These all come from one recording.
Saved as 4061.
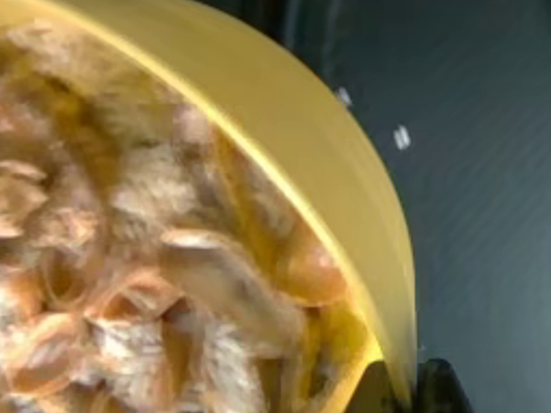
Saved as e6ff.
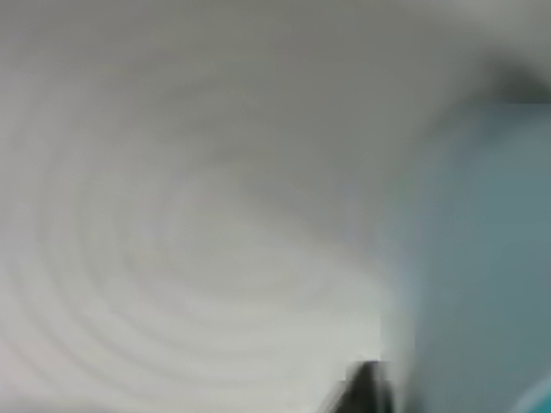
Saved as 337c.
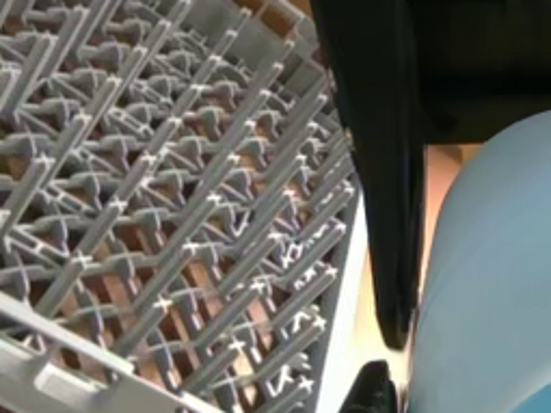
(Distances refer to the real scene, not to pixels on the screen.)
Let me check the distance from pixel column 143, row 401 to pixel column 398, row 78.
Approx. 32.3 centimetres.
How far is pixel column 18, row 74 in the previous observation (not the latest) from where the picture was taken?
Approx. 13.4 centimetres.
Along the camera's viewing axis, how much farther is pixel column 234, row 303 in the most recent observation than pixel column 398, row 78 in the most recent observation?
Approx. 39.1 centimetres.
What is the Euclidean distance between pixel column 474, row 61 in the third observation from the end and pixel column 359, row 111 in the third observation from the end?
Approx. 4.1 centimetres.
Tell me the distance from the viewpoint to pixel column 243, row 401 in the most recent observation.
Approx. 54.1 centimetres.
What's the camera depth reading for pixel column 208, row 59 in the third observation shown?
Approx. 72.2 centimetres.
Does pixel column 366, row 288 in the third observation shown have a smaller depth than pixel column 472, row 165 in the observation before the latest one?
No.
